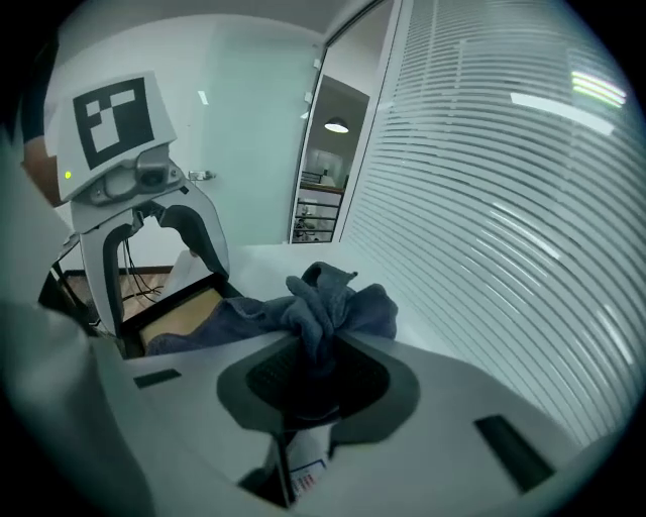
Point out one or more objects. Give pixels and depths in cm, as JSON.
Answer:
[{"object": "cloth", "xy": [324, 309], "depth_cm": 10.6}]

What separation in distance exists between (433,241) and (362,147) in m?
0.415

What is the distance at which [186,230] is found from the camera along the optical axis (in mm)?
136

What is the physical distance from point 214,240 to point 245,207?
1.294m

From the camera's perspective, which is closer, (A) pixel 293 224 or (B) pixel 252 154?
(B) pixel 252 154

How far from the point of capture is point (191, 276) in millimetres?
151

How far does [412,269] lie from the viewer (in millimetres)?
372

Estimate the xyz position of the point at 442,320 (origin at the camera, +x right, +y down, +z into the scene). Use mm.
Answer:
(278, 152, 288)

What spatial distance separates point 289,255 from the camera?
23.9 centimetres

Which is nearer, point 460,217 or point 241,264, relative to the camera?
point 241,264

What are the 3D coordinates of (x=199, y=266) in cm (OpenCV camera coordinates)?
(-16.4, 1.3, 16.6)

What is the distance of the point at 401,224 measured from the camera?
401 millimetres

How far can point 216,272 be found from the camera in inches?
5.87

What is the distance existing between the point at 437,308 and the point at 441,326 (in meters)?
0.045

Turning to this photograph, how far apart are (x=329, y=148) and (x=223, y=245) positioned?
3.412 metres

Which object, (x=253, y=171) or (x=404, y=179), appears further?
(x=253, y=171)

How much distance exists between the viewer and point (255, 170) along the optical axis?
109.6 centimetres

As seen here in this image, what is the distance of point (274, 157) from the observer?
1099 mm
